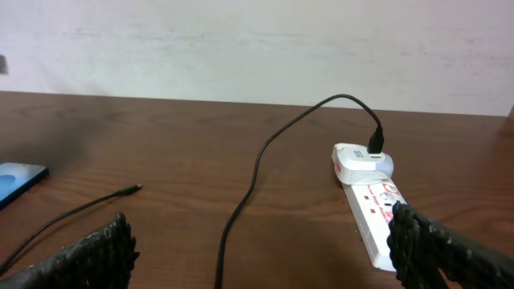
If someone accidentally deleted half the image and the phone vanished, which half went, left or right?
Left
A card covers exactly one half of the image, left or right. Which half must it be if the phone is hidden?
Left
